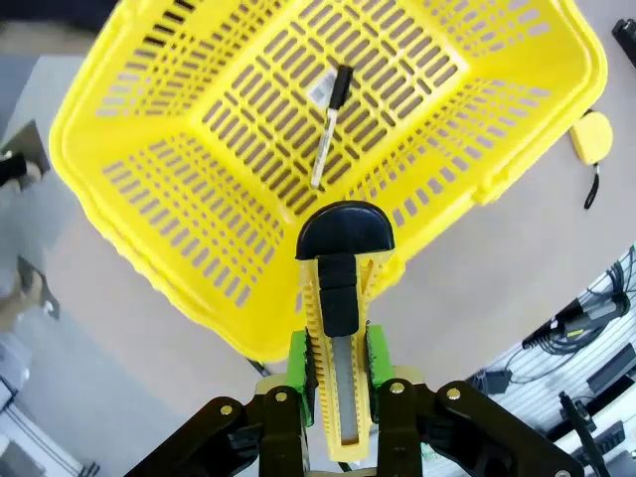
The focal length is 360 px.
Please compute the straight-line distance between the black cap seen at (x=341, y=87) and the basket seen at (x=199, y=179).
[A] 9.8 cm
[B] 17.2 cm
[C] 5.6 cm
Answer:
B
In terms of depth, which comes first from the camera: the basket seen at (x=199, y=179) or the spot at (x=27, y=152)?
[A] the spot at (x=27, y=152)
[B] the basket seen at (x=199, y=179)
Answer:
B
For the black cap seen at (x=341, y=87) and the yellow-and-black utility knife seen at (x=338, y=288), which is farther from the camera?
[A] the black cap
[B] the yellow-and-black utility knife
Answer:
A
